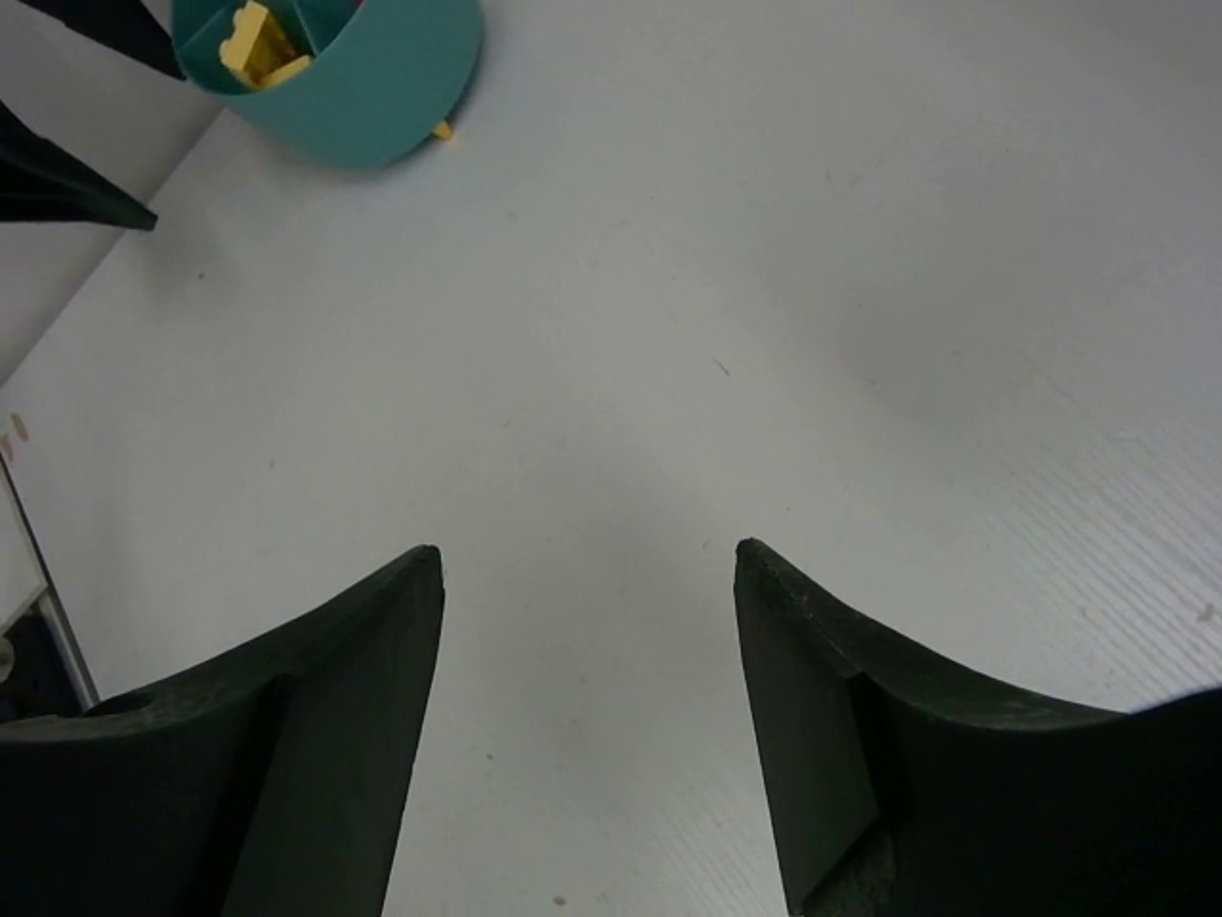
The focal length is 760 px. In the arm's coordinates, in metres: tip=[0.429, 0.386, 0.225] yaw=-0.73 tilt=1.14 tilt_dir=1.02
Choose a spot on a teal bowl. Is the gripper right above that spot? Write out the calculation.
Teal bowl: pixel (392, 67)
Where the gripper would land: (766, 605)
Error right in the image ≈ -0.162 m
Error up in the image ≈ 0.270 m
Image right, in the arm's axes = (cos(yaw), sin(yaw)) = (cos(-0.73), sin(-0.73)) = (0.745, -0.667)
Image up, in the arm's axes = (-sin(yaw), cos(yaw)) = (0.667, 0.745)
Move = error right · image right + error up · image up = -0.162 · (0.745, -0.667) + 0.270 · (0.667, 0.745) = (0.059, 0.309) m
Target = tip + move = (0.429, 0.386) + (0.059, 0.309) = (0.488, 0.695) m
Distance to move = √(0.059² + 0.309²) = 0.315 m
Lined up (within 0.02 m)? 0.315 ≥ 0.02, so no
